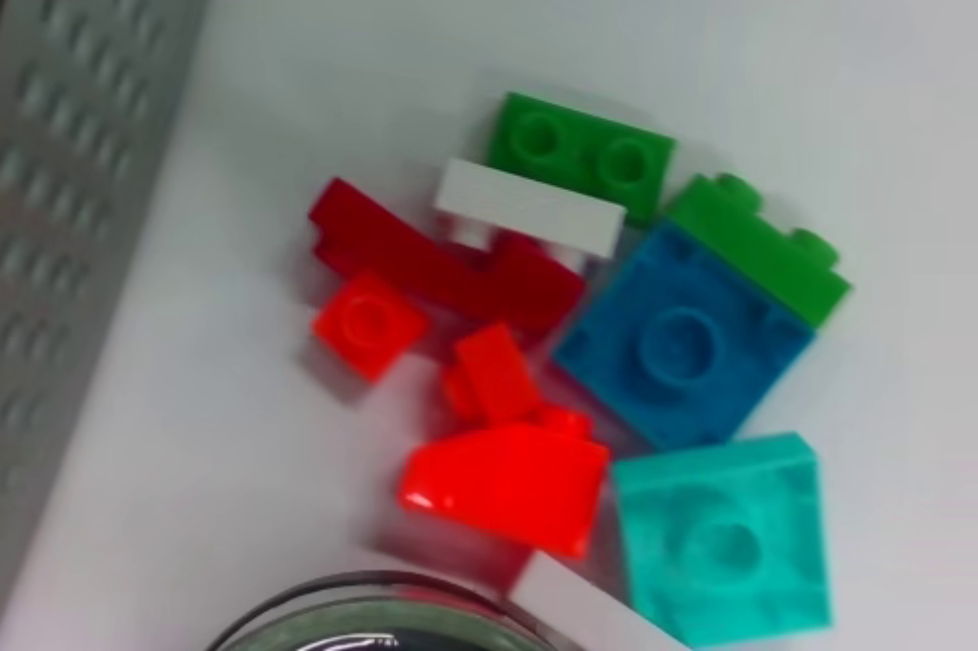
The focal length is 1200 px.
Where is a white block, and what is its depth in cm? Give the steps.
Position in the image: (476, 192)
Edge pixels: (439, 194), (613, 244)
Apparent size = √((613 - 439)² + (244 - 194)²) = 181 px
Actual size ≈ 3.1 cm
Distance = focal length · actual size / apparent size = 1200 · 3.1 / 181 = 20.6 cm
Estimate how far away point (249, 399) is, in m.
0.22
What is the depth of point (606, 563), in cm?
20.8
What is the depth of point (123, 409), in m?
0.22
